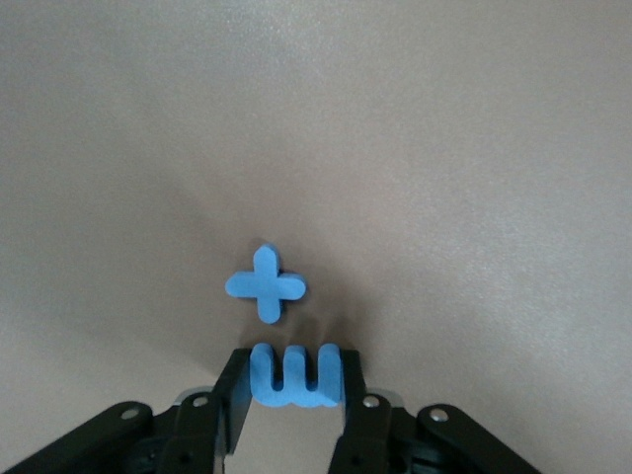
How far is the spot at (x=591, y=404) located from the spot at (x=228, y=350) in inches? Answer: 6.0
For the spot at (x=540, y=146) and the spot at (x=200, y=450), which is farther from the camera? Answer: spot at (x=540, y=146)
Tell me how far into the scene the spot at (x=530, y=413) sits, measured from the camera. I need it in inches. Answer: 6.3
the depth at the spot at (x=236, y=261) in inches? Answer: 5.9
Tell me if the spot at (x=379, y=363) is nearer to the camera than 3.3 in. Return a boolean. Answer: False
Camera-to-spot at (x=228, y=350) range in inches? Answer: 6.2
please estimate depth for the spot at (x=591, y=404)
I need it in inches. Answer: 6.2
